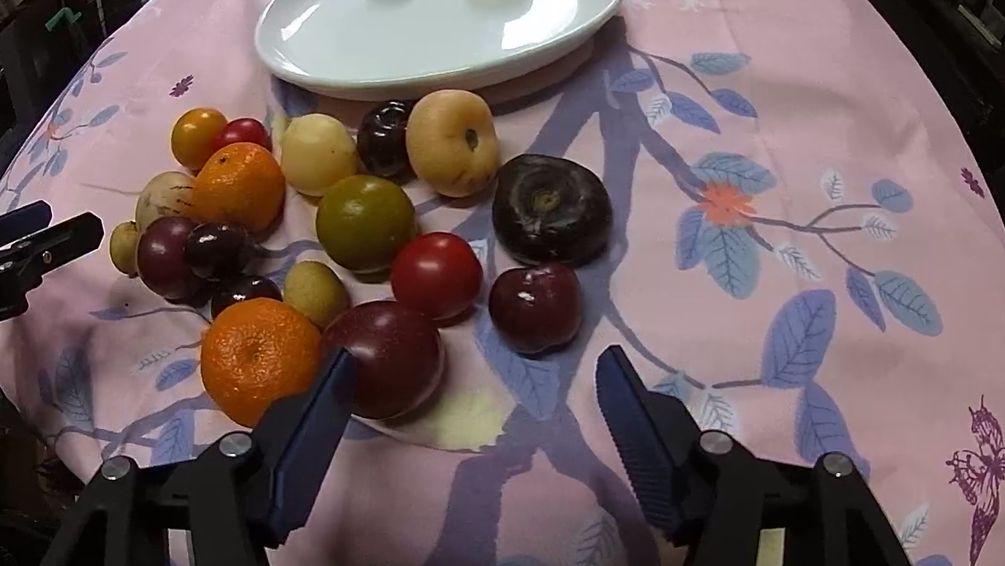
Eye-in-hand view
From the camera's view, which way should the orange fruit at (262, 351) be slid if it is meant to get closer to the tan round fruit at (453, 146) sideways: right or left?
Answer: right
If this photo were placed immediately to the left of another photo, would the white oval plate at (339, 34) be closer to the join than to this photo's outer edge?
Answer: no
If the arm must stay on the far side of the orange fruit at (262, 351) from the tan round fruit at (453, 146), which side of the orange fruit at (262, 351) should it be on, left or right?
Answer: left
